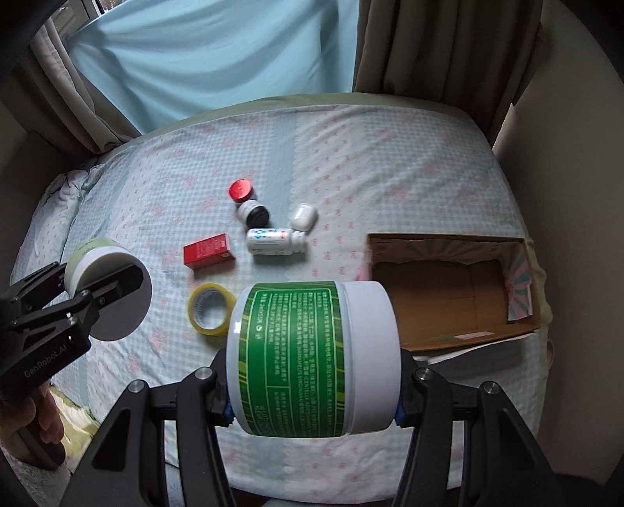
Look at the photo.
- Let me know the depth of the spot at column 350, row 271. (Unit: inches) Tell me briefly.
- Approximately 17.1 inches.
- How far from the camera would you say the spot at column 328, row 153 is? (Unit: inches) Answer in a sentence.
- That's 20.8 inches.
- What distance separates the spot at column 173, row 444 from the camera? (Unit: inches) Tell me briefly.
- Approximately 13.1 inches.
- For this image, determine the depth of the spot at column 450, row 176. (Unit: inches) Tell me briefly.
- Looks like 18.7 inches.
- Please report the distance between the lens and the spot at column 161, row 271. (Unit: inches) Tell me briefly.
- Estimated at 18.7 inches.
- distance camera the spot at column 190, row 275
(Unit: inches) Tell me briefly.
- Depth: 18.3 inches.
